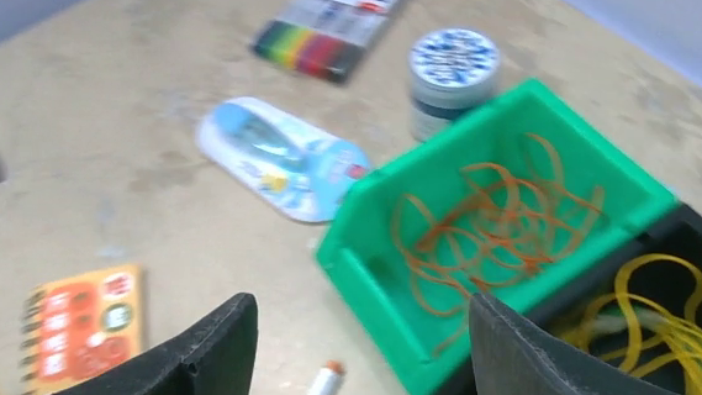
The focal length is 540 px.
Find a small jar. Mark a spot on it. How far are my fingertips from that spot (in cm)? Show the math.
Where the fingertips would meet: pixel (362, 301), depth ~ 15.0 cm
Small jar: pixel (454, 58), depth ~ 37.6 cm
Forward = object depth - fingertip depth = 37.6 - 15.0 = 22.6 cm
Right of the fingertips ~ 6.3 cm
Down from the fingertips ~ -14.8 cm
Straight-line distance = sqrt(forward**2 + right**2 + down**2) = sqrt(22.6**2 + 6.3**2 + (-14.8)**2) = 27.7 cm
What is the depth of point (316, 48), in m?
0.48
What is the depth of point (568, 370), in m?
0.09
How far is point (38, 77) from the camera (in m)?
0.53
